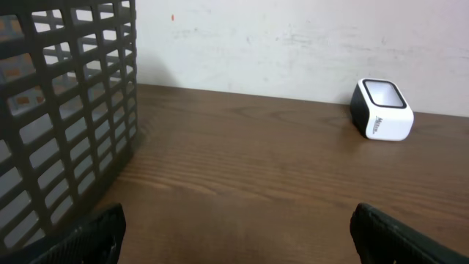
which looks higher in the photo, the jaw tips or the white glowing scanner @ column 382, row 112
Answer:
the white glowing scanner @ column 382, row 112
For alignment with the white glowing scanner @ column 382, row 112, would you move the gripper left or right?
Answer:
right
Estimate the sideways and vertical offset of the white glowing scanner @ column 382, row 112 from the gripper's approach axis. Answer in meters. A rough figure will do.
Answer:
0.27 m right, then 0.09 m down
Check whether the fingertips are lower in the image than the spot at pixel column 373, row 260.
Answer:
no
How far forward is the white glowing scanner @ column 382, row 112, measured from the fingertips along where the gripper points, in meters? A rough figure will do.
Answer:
0.34 m
